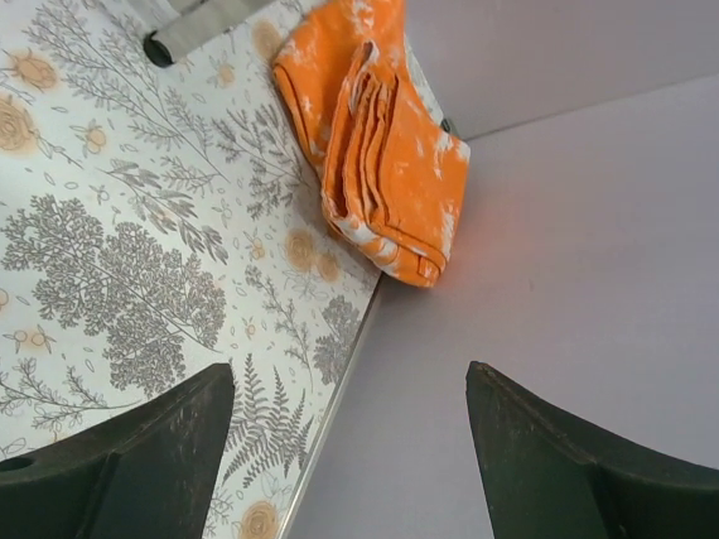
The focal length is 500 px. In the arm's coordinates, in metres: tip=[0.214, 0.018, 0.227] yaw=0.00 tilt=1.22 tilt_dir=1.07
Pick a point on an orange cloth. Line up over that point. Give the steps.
Orange cloth: at (391, 169)
Spot straight below the gripper: (50, 365)
Offset right in the picture ≈ 0.260 m
Offset up in the picture ≈ 0.180 m
Picture right, in the arm's axes = (cos(yaw), sin(yaw)) = (cos(0.00), sin(0.00)) = (1.000, 0.000)
Picture up, in the arm's axes = (-sin(yaw), cos(yaw)) = (0.000, 1.000)
Move = offset right * picture right + offset up * picture up = 0.260 * (1.000, 0.000) + 0.180 * (0.000, 1.000) = (0.260, 0.180) m
Goal = tip + move = (0.214, 0.018) + (0.260, 0.180) = (0.474, 0.198) m
Length of the move = sqrt(0.260^2 + 0.180^2) = 0.316 m
Lined up before the move (within 0.02 m)? 0.316 >= 0.02, so no
